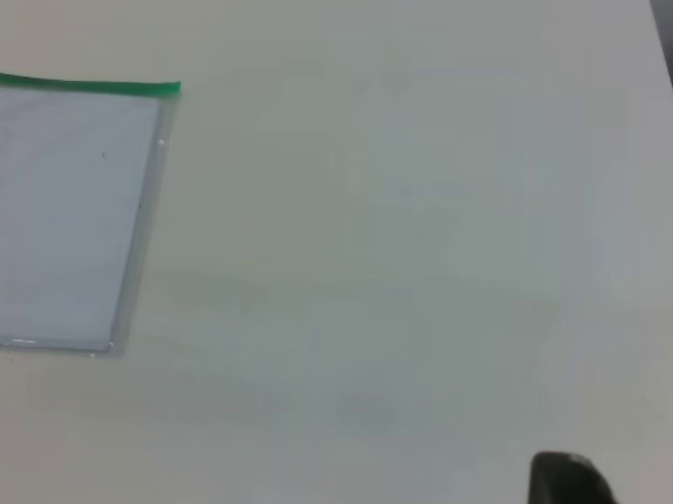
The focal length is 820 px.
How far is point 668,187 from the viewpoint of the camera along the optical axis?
623 millimetres

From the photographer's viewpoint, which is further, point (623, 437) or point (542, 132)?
point (542, 132)

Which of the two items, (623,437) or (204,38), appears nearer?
(623,437)

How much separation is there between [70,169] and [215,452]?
0.244 m

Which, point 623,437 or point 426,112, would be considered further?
point 426,112

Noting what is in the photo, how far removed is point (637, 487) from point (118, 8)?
53.9 centimetres

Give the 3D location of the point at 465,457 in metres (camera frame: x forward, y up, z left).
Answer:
(0.491, -0.124, -0.078)

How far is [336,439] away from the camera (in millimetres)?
491

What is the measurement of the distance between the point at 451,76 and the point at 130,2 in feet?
0.907

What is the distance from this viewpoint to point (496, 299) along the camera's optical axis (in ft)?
1.823

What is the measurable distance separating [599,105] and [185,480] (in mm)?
434

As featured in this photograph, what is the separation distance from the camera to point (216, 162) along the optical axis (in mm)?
609

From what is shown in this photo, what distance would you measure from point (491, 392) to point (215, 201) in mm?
234

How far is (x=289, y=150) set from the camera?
2.034 feet

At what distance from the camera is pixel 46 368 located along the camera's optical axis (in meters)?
0.505

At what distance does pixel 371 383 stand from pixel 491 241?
144 millimetres

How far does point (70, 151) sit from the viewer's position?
605mm

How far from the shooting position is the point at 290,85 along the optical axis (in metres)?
0.659

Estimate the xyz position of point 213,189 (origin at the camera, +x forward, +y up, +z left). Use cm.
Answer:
(59.4, 4.5, 8.9)

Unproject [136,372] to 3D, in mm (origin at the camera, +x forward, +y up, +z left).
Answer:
(507, -75, 125)

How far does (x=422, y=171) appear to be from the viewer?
0.616 m
